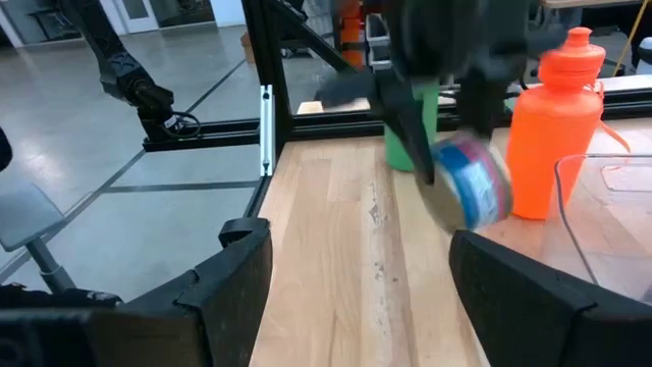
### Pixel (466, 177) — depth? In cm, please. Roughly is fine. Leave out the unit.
24

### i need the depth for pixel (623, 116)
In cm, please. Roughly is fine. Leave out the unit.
53

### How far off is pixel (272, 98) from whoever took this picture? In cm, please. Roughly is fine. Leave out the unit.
54

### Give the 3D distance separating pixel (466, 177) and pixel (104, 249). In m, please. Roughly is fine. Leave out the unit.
1.89

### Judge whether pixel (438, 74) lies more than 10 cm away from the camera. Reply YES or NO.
YES.

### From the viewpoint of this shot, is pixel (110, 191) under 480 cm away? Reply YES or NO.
YES.

